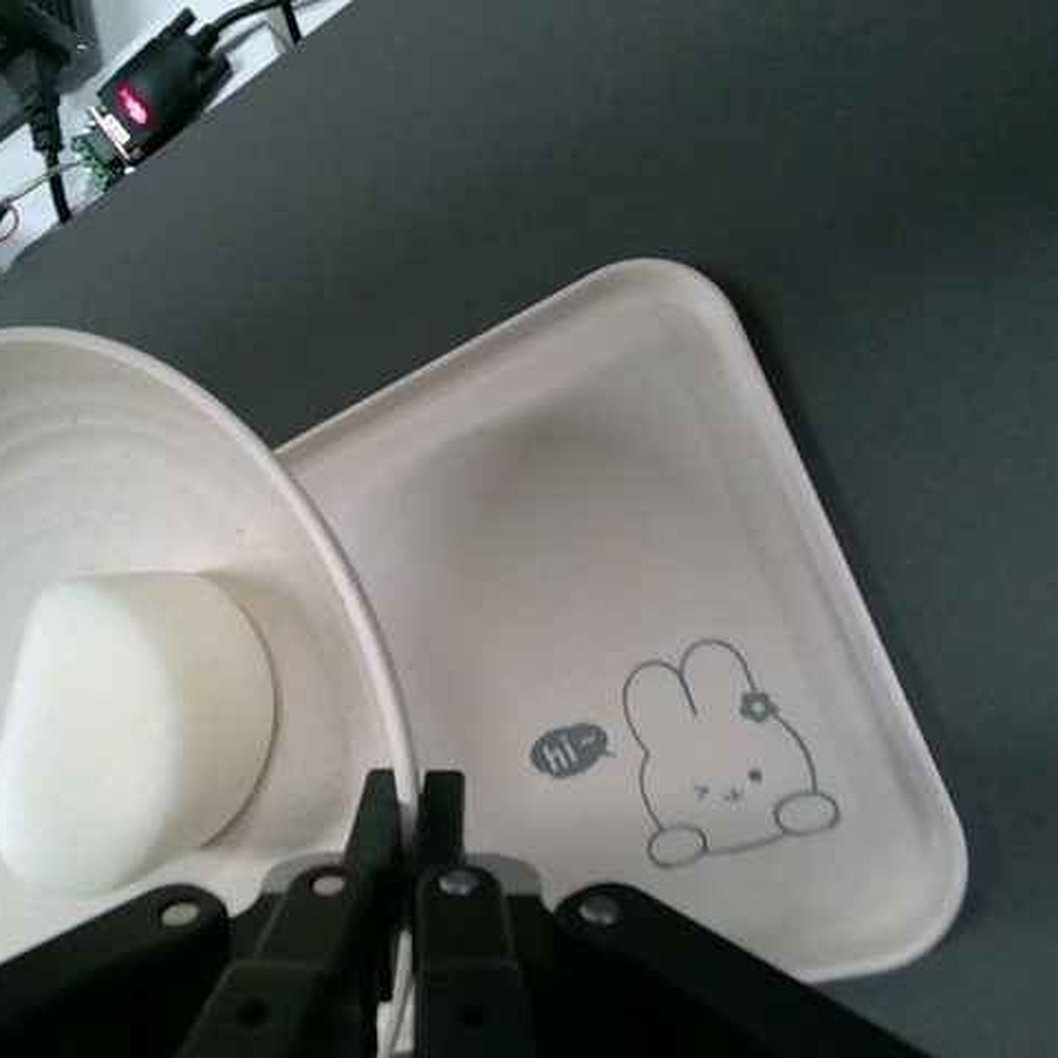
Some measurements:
1. Planning a pinch grasp on the small off-white rounded bun at [142, 706]: how wide is it, in cm?
Around 5.6 cm.
2. Identify whichever of the plate at [23, 461] and the small off-white rounded bun at [142, 706] lies farther from the camera.
The plate.
